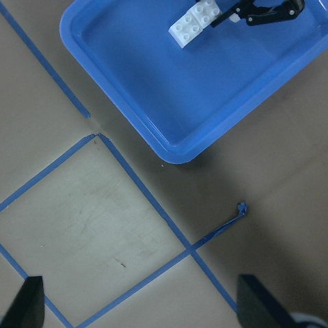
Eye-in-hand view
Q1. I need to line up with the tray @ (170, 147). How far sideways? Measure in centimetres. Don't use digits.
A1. seven centimetres right

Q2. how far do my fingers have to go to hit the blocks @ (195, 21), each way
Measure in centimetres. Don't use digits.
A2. nine centimetres right, twenty-two centimetres up, twenty-nine centimetres forward

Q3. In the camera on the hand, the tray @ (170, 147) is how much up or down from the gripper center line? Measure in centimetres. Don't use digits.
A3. five centimetres up

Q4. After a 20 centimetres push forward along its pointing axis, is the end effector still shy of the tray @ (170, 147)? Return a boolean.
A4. true

